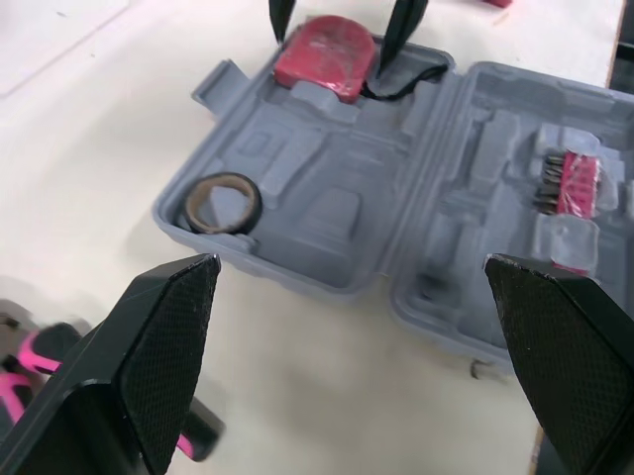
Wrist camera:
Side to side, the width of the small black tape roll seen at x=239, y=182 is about 4.3 centimeters.
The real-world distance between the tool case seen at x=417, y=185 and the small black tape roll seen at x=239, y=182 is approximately 10.1 centimeters.
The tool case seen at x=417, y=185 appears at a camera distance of 21.6 centimeters.
